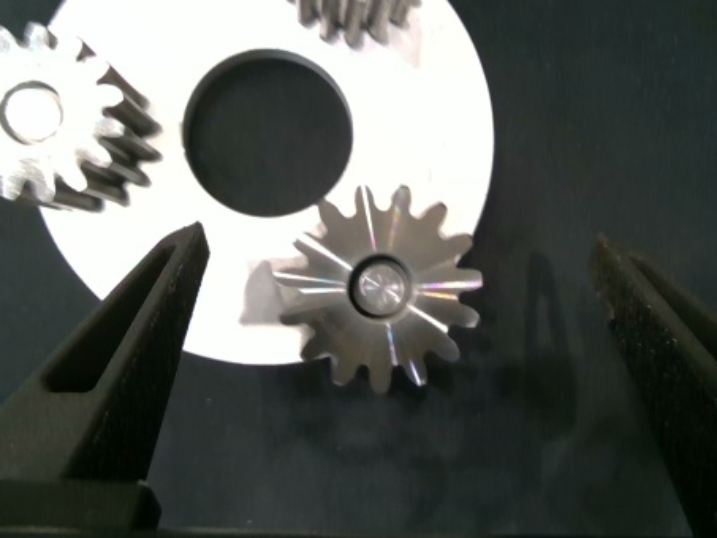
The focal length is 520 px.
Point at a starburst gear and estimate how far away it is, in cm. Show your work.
Location: (51, 119)
Endpoints: (13, 199), (81, 43)
Apparent span = sqrt((81 - 13)^2 + (199 - 43)^2) = 170 px
Physical span ≈ 4.1 cm
Depth = focal length * physical span / apparent span = 520 * 4.1 / 170 = 12.5 cm
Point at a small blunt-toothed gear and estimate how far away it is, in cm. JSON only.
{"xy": [353, 2], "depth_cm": 14.0}
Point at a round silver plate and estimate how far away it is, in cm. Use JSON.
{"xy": [168, 26], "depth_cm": 15.1}
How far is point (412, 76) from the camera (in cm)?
15.9
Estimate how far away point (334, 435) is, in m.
0.163
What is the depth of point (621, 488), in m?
0.174
